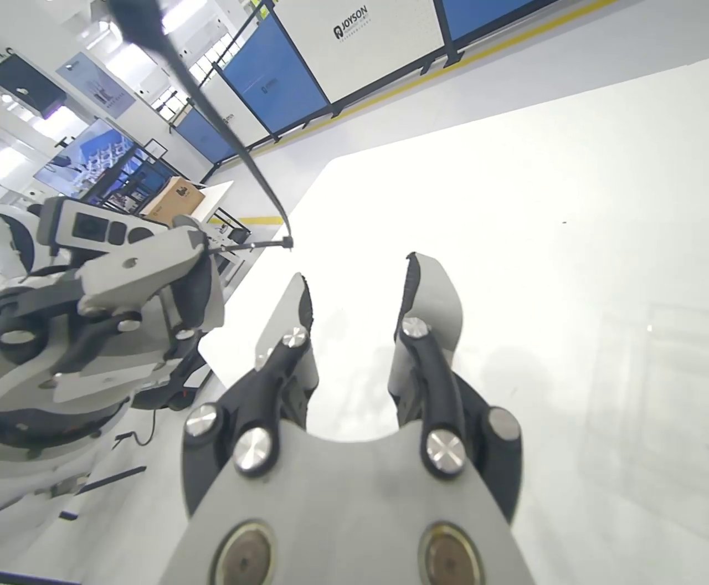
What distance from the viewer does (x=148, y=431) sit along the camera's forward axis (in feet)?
5.590

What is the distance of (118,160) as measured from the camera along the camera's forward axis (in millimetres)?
3526

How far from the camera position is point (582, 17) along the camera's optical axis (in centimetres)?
158.2

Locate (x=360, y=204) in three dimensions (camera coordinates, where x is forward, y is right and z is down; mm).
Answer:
(482, -25, -136)

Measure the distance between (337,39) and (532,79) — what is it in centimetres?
195.6

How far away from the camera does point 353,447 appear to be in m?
0.062

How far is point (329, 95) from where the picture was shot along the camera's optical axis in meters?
3.001

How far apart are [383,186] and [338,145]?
2.526 m

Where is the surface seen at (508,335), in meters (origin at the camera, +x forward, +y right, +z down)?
(0.235, 0.130, 0.059)

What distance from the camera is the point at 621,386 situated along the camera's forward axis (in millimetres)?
178

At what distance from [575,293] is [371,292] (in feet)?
0.742

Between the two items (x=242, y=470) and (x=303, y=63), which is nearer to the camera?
(x=242, y=470)

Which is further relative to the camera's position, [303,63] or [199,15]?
[199,15]

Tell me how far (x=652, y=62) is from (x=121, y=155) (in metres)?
5.821

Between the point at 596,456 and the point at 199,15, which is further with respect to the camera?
the point at 199,15

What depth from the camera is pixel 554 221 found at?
0.265m

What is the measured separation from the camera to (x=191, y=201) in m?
1.643
